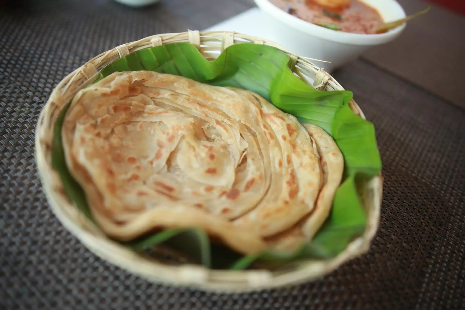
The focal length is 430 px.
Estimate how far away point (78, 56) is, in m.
0.431
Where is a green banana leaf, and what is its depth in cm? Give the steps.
Pixel: (287, 98)
Edge pixels: (101, 77), (373, 175)
Size in pixels = sqrt((373 - 101)**2 + (175 - 77)**2) = 289 px
True size ~ 22.8 cm
Distance = focal length * true size / size in pixels = 430 * 22.8 / 289 = 33.9 cm
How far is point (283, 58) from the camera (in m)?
0.352
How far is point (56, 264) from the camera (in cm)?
27.8
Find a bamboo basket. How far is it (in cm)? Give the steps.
Pixel: (158, 267)
Edge pixels: (40, 116), (365, 251)
Size in pixels = sqrt((365 - 40)**2 + (251 - 116)**2) = 352 px
True size ~ 20.6 cm
Distance = focal length * true size / size in pixels = 430 * 20.6 / 352 = 25.2 cm
